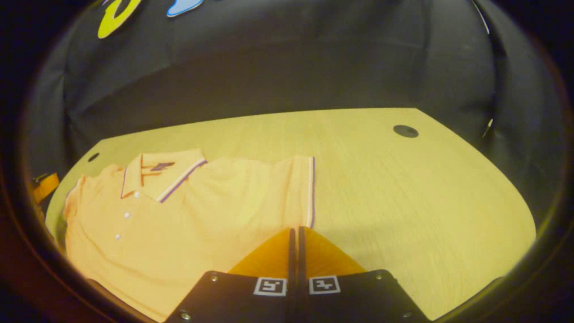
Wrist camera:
Out of the pale wooden worktop at <413, 192> and pixel <401, 270>, the one further from the camera is the pale wooden worktop at <413, 192>.
Out of pixel <366, 244> and the orange polo shirt at <187, 214>, the one further from the camera is the orange polo shirt at <187, 214>.
Out of pixel <197, 96> and pixel <234, 24>, the one further from the camera is pixel <197, 96>.
Out of pixel <214, 214> and pixel <363, 103>, the one further from the camera is pixel <363, 103>.
